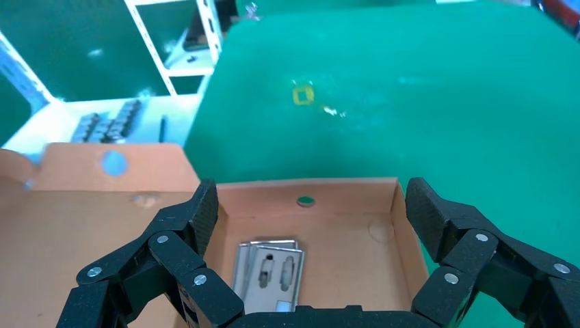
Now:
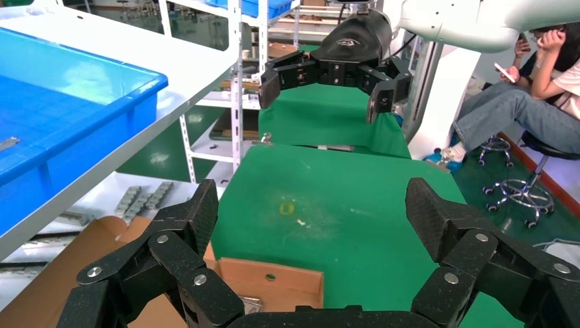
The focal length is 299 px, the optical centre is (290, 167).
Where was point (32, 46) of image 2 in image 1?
out of view
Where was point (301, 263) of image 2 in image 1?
[348, 170]
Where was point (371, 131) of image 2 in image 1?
out of view
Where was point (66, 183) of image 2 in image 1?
out of view
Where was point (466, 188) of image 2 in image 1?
hidden
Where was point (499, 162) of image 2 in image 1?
hidden
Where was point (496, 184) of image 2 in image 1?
hidden
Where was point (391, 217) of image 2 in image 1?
[465, 80]
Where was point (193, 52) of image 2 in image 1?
out of view
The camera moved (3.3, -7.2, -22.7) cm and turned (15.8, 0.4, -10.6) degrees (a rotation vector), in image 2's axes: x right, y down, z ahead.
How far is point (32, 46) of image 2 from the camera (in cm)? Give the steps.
In image 1: out of view, so can't triangulate
Estimated depth ≈ 38.9 cm
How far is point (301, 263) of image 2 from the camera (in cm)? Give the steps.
In image 1: (348, 170)
Lens distortion: small
With the camera's turn undone = (348, 170) rotated by (-15.8, -0.4, 10.6) degrees = (339, 266)
Disparity in x = 339 − 301 = 38 px
Pixels from centre = 339 − 290 = 49 px
Depth = (focal length × move right − pixels from centre × move ahead) / disparity = (299 × 3.3 − 49 × (-22.7)) / 38 = (986.7 − (-1112.3)) / 38 = 2099 / 38 = 55.2 cm
